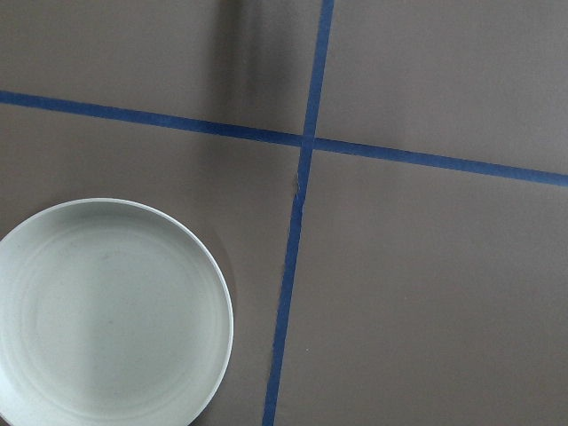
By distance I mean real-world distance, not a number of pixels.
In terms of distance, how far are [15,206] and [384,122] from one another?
12.65 inches

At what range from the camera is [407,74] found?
1.164ft

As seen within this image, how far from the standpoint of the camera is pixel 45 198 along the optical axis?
34.5 cm

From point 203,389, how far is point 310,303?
0.114 m

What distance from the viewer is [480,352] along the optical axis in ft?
1.204

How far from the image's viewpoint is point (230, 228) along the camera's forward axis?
352 mm

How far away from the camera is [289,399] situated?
359 mm

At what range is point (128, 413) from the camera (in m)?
0.346

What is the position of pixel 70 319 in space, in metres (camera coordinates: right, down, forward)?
(-0.180, 0.091, 0.345)

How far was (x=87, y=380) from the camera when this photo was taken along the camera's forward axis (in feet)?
1.134

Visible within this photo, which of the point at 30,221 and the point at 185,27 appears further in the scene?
the point at 185,27

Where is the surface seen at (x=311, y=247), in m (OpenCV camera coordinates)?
(0.023, 0.031, 0.355)

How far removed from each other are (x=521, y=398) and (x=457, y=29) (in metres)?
0.335

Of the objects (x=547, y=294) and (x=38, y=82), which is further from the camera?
(x=547, y=294)

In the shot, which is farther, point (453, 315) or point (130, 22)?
point (453, 315)

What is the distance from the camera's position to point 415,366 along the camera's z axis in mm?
364

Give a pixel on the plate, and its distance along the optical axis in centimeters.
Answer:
(106,310), 34.7 centimeters

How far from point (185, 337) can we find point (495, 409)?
0.285 meters
